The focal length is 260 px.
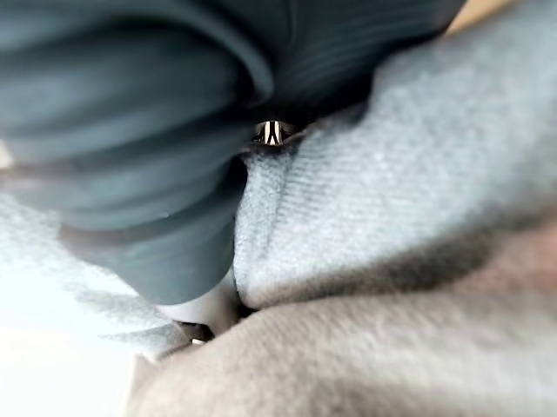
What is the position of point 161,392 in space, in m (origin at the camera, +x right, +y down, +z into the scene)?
(-0.034, 0.053, 0.081)

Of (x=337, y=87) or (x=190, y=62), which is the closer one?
(x=190, y=62)

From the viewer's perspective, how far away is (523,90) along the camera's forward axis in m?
0.046

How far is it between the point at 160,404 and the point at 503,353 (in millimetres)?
103

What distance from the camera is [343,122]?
0.067 metres

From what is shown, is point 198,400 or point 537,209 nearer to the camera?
point 537,209

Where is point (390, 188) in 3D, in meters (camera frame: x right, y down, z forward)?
(0.028, -0.007, 0.062)

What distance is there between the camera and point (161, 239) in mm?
62

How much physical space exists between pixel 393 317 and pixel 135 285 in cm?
6.7

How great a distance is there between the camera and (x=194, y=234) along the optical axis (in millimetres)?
64

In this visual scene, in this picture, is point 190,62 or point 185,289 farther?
point 185,289

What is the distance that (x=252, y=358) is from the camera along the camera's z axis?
2.60 inches

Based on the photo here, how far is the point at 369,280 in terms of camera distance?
6.6 centimetres

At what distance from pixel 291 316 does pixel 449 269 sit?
0.123 feet

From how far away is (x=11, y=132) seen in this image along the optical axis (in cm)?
4.3

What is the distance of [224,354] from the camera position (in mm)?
74
